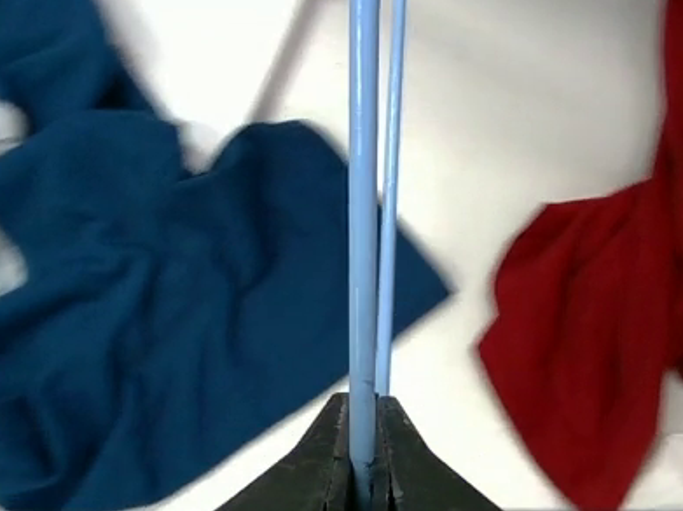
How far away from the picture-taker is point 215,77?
45.7cm

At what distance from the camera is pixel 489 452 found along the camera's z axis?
37.0 cm

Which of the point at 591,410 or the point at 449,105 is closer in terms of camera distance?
the point at 591,410

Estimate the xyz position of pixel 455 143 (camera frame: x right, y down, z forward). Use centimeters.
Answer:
(7.0, -6.8, 42.9)

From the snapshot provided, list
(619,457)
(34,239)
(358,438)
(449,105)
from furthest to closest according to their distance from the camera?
(449,105)
(34,239)
(619,457)
(358,438)

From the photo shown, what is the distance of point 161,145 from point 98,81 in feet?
0.24

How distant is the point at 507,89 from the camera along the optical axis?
0.44 m

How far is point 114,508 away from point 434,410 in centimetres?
18.3

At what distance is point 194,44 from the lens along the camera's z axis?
46.6cm

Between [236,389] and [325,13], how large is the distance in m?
0.25

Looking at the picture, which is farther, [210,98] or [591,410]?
[210,98]

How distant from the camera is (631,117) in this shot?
42.5cm

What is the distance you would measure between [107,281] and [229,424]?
0.11 metres

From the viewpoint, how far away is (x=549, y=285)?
37.4 cm

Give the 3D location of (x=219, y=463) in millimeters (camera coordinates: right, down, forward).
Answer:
(-68, 116, 378)

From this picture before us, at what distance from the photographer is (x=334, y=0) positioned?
0.47 m

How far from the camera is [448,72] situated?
445 millimetres

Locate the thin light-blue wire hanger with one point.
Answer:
(365, 157)
